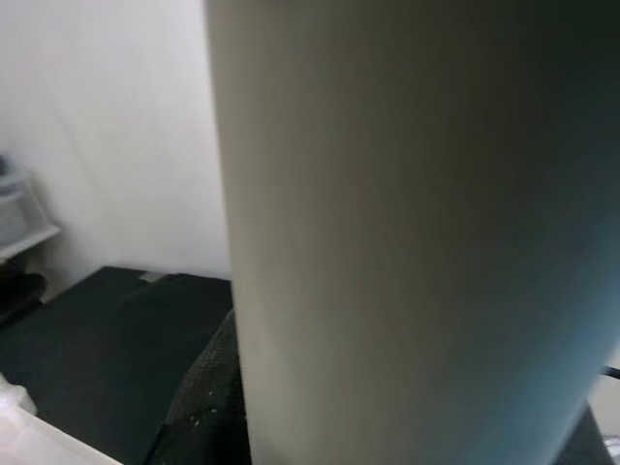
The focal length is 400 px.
<question>the depth at pixel column 46, row 90 (cm)? Number only.</question>
<answer>79.5</answer>
<question>If you measured straight from pixel column 384, row 443 to pixel column 365, row 158 with a ruler, what would you get (cm)? Number only.</question>
<answer>4.4</answer>
<question>If I'm looking through this camera, how far away is pixel column 120, row 162 (cm)? Number only.</question>
<answer>80.2</answer>
